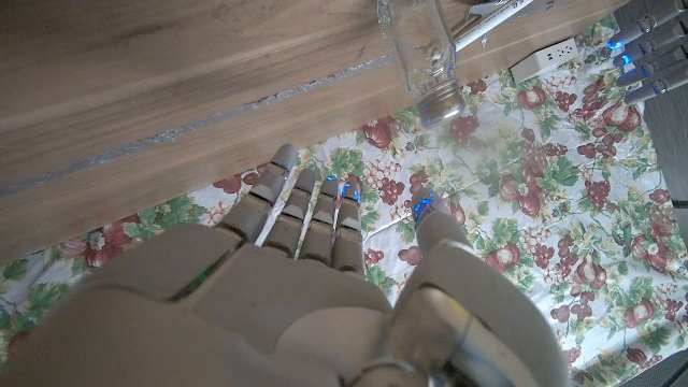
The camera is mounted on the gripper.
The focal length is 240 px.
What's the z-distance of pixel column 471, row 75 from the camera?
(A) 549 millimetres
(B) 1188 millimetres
A

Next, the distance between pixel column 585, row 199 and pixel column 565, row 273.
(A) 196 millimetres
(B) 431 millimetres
A

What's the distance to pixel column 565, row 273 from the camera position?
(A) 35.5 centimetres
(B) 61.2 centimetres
B

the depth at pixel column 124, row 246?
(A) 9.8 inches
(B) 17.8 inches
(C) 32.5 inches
B

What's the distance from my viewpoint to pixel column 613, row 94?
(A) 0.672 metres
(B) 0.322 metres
A

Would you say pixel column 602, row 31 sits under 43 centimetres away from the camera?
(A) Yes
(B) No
B

